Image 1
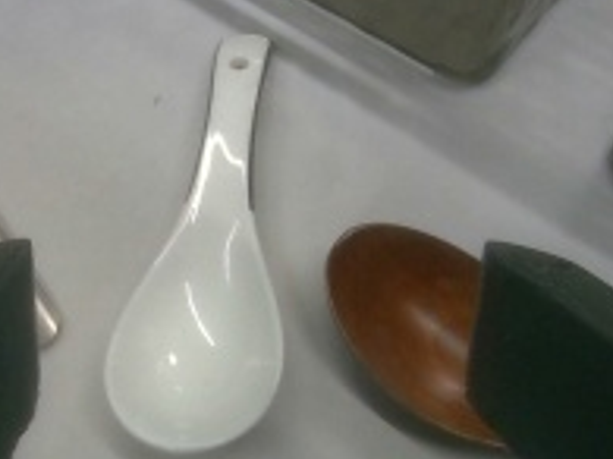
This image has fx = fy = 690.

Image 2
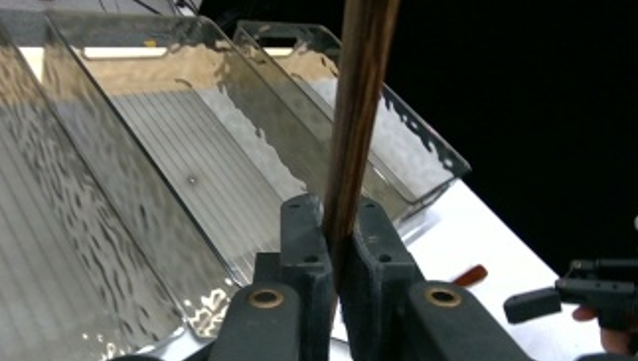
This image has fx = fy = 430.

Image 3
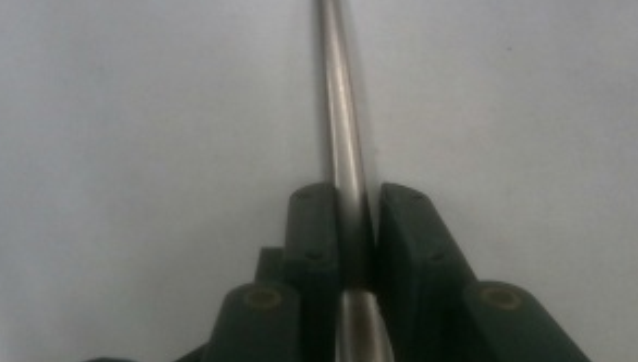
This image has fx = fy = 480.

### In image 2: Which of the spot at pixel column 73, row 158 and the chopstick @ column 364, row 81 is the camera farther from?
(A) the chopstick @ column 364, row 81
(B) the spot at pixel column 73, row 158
(B) the spot at pixel column 73, row 158

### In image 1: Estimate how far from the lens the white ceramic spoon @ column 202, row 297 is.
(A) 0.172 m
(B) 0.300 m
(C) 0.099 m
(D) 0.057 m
(A) 0.172 m

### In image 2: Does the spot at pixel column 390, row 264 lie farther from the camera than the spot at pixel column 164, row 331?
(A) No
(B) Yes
(A) No

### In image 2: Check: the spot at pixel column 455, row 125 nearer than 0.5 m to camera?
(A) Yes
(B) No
(B) No

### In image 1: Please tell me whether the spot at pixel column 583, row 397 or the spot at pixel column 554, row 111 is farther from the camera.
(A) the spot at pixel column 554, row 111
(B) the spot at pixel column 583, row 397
(A) the spot at pixel column 554, row 111

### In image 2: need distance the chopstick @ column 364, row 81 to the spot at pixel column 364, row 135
0.010 m.

